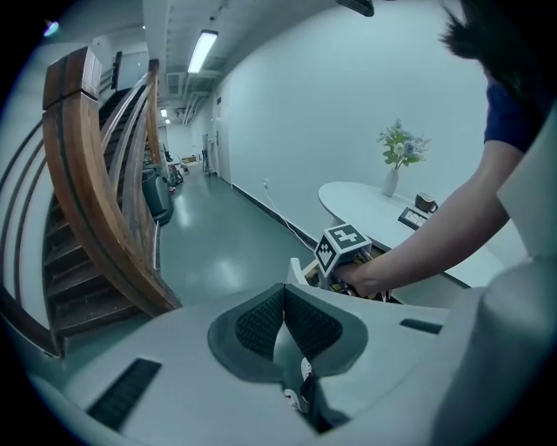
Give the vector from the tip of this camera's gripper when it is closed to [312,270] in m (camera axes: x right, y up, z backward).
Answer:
(0.077, -0.079, -0.224)

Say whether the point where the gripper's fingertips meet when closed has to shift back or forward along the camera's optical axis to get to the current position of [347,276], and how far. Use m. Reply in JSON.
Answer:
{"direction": "forward", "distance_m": 0.100}

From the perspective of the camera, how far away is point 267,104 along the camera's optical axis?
1.087 m

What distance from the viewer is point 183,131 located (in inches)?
119.47

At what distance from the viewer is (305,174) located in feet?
3.422

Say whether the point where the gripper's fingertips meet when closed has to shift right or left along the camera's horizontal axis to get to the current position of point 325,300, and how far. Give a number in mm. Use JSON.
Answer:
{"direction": "right", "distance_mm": 20}

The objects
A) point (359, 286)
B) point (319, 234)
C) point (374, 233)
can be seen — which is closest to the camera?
point (359, 286)

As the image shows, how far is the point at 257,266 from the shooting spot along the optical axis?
101.5cm

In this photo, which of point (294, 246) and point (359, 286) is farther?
point (294, 246)

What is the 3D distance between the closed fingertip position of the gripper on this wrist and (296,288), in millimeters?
16

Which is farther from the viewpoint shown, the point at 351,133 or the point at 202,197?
the point at 202,197

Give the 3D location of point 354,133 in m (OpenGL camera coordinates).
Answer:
(0.446, 0.530, -0.648)

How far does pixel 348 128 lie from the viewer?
66.2 centimetres

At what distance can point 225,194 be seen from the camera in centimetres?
216.1

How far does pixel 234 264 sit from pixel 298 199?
80.1cm

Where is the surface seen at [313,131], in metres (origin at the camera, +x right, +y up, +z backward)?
(0.242, 0.668, -0.847)

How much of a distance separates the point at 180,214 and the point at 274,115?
5.507ft

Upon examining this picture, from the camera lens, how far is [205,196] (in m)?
2.058

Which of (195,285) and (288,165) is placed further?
(288,165)

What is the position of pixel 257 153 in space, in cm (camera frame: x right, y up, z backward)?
(-28.9, 82.1, -148.2)

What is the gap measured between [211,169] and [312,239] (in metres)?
3.286

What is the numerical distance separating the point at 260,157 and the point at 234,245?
1.035 m

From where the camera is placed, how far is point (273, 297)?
0.287 feet

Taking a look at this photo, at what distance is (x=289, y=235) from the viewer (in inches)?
53.68

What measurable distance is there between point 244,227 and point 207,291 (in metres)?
0.770

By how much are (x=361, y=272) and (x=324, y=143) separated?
0.916m

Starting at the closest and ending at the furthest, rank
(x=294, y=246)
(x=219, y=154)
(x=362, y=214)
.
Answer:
(x=362, y=214)
(x=294, y=246)
(x=219, y=154)
